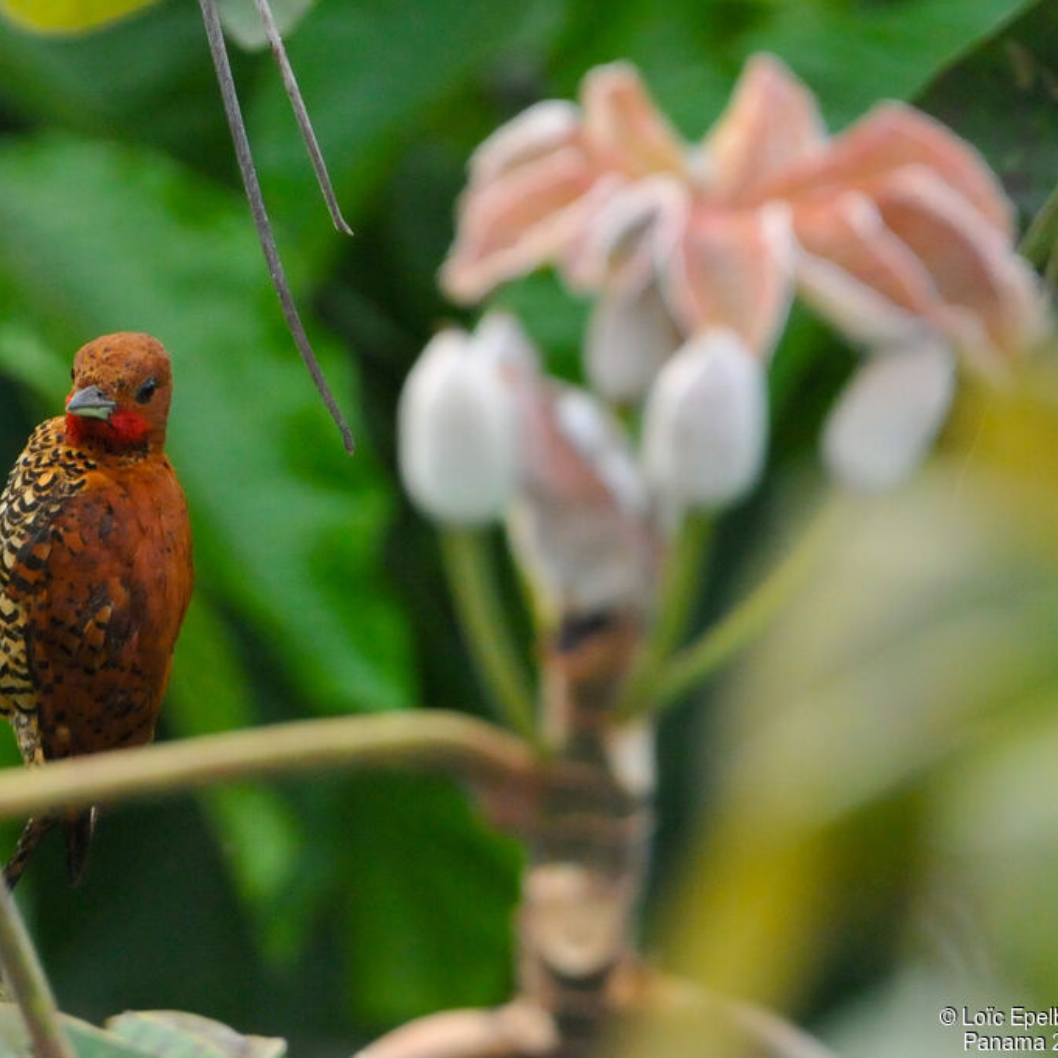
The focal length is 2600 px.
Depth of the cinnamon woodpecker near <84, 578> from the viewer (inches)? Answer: 33.2 inches.
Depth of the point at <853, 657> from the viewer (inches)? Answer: 14.5 inches.
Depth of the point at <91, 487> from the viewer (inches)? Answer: 32.3 inches.
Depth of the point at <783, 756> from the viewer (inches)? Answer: 14.3 inches.
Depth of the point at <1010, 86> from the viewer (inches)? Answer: 29.0 inches.
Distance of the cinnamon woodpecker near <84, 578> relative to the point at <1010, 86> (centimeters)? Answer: 32.5 centimeters.
